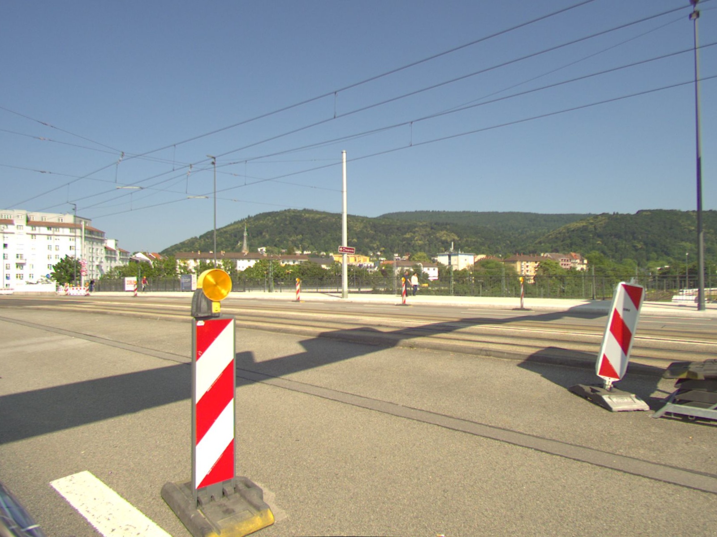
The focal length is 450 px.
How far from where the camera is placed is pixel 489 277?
92.5ft

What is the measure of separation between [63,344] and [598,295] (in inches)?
957

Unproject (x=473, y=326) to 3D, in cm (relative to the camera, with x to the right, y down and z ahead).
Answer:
(272, 132, 1060)

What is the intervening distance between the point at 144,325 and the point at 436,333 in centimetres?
841

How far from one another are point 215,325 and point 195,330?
59cm

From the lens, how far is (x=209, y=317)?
45.6ft

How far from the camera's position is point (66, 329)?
495 inches

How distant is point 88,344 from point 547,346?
30.4ft

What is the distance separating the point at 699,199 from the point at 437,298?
49.0 feet

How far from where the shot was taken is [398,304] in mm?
26417

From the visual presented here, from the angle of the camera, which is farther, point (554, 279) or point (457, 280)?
point (457, 280)

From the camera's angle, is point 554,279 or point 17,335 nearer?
point 17,335

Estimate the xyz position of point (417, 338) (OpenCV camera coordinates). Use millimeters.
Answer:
(1136, 1301, 8583)

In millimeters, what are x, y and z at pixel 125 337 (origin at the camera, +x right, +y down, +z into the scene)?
(-5605, 1610, 10642)

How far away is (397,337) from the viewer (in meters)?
8.70

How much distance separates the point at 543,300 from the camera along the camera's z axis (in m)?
25.4

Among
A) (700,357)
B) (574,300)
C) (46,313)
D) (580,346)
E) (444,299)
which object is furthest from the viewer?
(444,299)

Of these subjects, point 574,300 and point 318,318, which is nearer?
point 318,318

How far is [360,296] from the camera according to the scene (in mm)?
34816

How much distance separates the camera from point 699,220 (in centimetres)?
1798

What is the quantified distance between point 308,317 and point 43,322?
9.03 metres

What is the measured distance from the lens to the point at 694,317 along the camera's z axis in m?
17.5

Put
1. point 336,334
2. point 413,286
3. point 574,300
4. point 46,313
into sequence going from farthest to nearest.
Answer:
point 413,286
point 574,300
point 46,313
point 336,334
